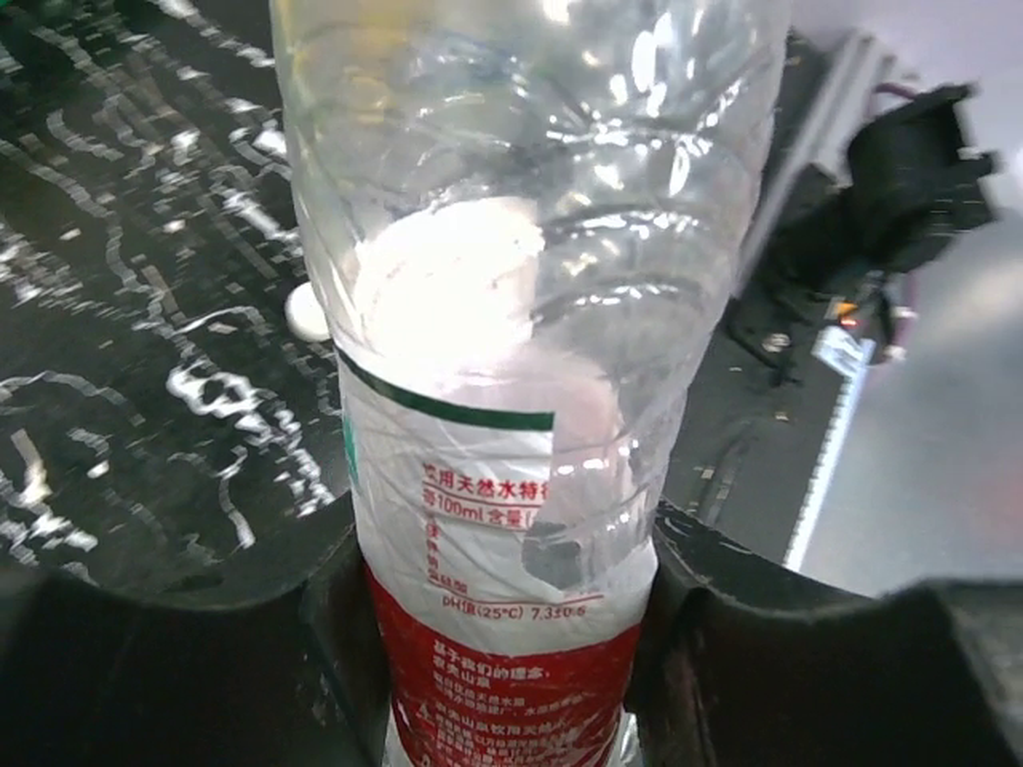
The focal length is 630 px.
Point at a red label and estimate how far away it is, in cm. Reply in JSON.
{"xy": [470, 707], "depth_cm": 8.4}
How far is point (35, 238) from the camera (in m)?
0.315
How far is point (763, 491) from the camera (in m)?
0.416
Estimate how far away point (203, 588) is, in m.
0.070
